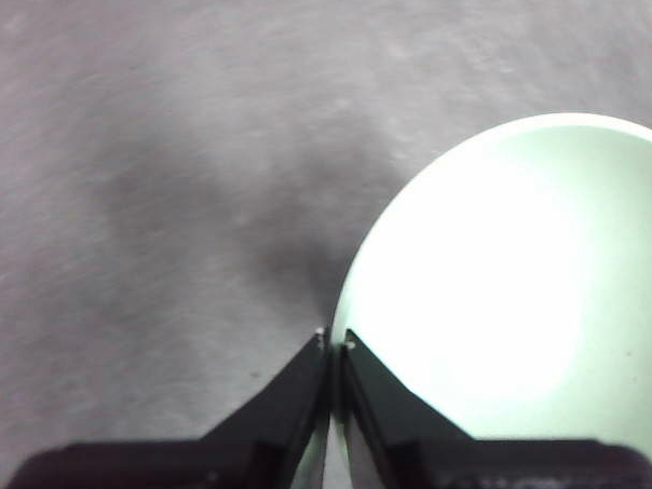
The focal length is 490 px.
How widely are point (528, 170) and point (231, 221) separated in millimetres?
236

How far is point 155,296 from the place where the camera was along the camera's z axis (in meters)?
0.320

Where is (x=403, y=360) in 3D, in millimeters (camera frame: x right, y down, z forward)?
(25, 37, 156)

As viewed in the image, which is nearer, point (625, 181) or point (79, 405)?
point (625, 181)

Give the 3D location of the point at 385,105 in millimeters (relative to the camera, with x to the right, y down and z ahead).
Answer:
(50, -116, 408)

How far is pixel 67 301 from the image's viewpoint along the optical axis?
30.9 centimetres

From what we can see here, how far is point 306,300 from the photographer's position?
33.9 cm

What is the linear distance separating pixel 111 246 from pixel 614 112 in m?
0.451

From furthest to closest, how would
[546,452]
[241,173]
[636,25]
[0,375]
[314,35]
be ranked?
1. [636,25]
2. [314,35]
3. [241,173]
4. [0,375]
5. [546,452]

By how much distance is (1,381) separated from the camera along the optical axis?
0.288 metres

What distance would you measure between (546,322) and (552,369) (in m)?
0.017

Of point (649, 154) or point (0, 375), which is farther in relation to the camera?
point (0, 375)

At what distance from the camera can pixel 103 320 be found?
309mm

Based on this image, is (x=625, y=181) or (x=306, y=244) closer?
(x=625, y=181)

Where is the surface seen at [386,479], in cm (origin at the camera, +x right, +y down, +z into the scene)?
(0.9, 3.5, 7.3)

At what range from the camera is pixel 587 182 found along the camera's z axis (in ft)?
0.498

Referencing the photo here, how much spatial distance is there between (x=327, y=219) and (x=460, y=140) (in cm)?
14.1

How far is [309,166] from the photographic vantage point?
37.4 cm

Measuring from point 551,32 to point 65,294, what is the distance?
0.479 metres

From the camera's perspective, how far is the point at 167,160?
0.352 m

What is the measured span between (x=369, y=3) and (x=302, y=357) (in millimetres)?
410

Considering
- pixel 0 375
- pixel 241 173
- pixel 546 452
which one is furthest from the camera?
pixel 241 173

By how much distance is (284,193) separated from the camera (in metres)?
0.363
